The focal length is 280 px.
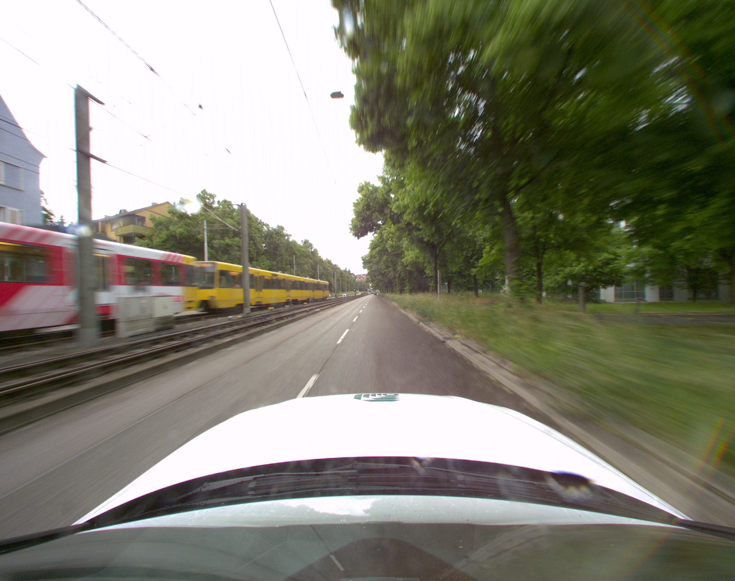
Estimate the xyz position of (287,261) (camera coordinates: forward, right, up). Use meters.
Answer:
(64.86, -20.20, 6.44)

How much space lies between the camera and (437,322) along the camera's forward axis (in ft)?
35.5

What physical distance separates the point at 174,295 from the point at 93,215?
6.50m

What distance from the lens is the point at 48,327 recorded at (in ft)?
28.3

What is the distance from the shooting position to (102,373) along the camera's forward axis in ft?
16.8

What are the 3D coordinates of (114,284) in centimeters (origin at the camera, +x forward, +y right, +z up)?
(1065, -998, 18)

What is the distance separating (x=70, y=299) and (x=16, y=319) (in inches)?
56.8

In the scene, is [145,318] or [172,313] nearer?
[145,318]

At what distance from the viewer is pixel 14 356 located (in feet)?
22.4

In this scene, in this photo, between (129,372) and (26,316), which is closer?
(129,372)

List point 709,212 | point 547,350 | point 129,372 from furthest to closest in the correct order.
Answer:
point 709,212 → point 129,372 → point 547,350

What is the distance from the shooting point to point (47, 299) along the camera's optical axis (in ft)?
27.9

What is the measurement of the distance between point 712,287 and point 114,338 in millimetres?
51484

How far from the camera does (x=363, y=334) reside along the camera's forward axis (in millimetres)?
9612

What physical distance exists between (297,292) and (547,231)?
26.3 metres

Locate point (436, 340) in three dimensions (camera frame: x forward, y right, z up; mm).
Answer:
(8405, 1953, -1539)

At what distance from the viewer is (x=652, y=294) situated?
99.8ft

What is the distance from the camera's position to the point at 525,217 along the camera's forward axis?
43.3 ft

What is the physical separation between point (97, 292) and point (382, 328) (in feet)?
30.1

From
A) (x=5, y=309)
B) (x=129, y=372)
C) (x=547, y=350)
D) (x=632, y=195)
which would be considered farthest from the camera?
(x=5, y=309)

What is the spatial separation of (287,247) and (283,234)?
5989 mm

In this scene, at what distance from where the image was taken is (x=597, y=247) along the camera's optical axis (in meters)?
15.4

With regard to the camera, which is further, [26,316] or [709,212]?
[709,212]
